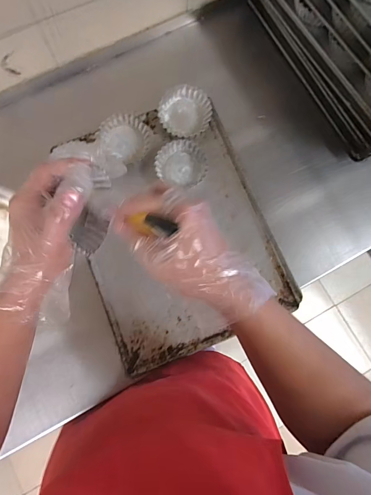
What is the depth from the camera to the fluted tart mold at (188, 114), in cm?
61.8
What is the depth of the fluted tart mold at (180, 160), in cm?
60.0
